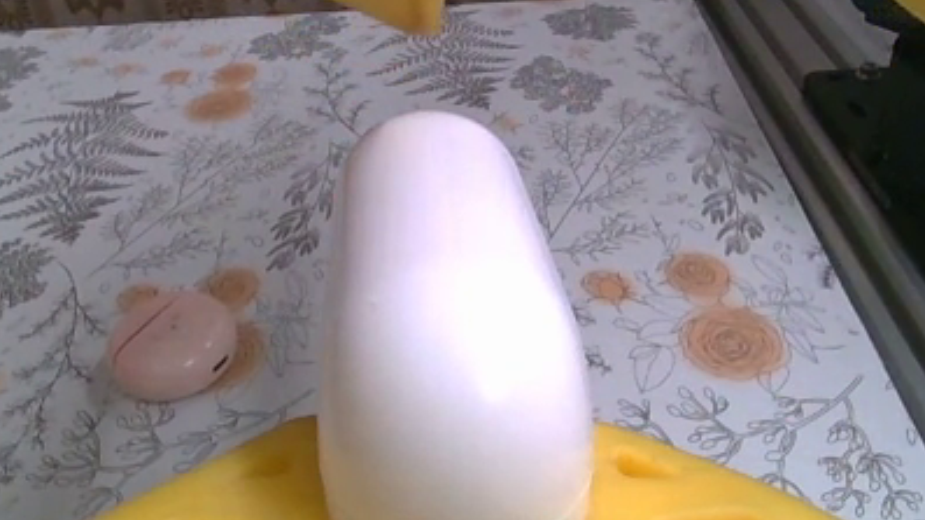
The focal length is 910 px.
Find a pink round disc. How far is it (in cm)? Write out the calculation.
Location: (175, 336)
Edge pixels: (112, 366), (234, 325)
Size in pixels = √((234 − 112)² + (366 − 325)²) = 129 px
Real size ≈ 4.7 cm
Distance from the camera = focal length × real size ÷ size in pixels = 910 × 4.7 ÷ 129 = 33.2 cm
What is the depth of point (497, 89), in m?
0.539
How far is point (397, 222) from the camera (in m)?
0.078
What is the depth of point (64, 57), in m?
0.630
